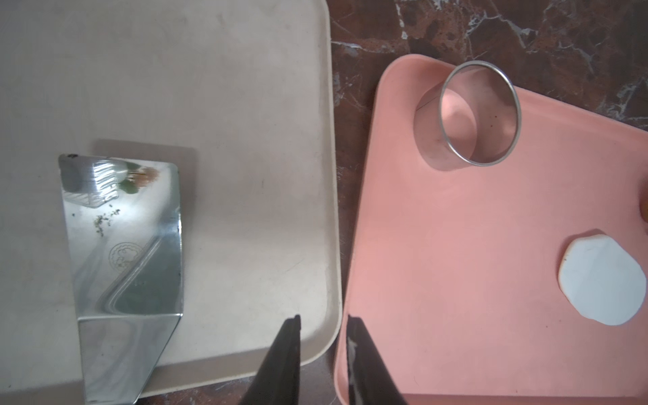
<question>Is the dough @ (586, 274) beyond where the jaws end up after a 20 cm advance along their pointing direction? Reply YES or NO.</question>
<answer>NO</answer>
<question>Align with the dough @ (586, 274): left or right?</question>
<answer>right</answer>
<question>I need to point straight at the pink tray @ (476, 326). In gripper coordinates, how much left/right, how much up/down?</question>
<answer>right 14.0 cm, down 10.0 cm</answer>
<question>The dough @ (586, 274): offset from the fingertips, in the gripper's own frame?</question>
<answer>right 26.2 cm, down 7.4 cm, forward 10.7 cm</answer>
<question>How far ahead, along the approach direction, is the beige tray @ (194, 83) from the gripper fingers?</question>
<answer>11.4 cm</answer>
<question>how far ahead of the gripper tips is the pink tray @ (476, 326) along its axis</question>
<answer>7.3 cm</answer>
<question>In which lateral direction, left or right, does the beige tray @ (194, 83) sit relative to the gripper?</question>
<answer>left</answer>
